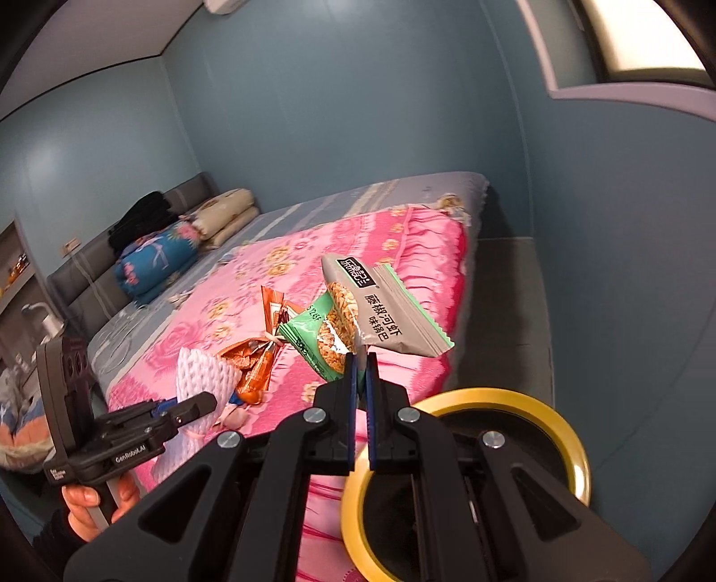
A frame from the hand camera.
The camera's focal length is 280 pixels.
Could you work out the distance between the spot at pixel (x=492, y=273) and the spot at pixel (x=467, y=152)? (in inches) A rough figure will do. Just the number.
28

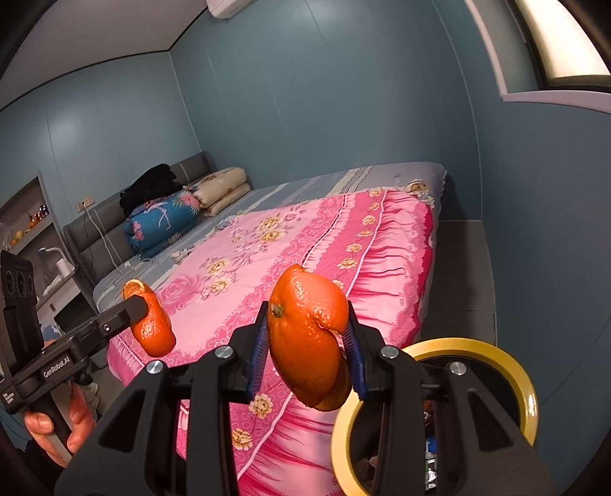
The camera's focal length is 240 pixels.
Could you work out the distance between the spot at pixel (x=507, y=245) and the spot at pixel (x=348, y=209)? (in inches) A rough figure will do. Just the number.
28

